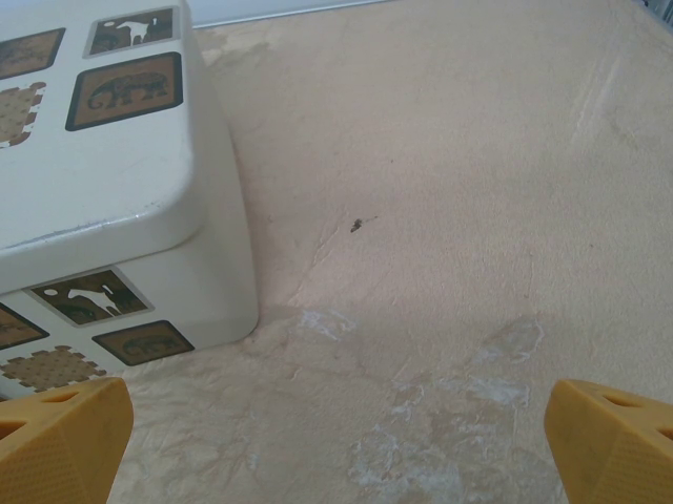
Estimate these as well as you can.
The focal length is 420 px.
By how much should the gripper move forward to bring its tips level with the box at column 116, row 180, in metres? Roughly is fine. Digits only. 0.04
In the tool frame, what's the up-or-down component of the offset to the box at column 116, row 180 from the tool axis, in metres? Roughly is fine. 0.04 up
Must the end effector translate rightward to align with the box at column 116, row 180? (yes/no) No
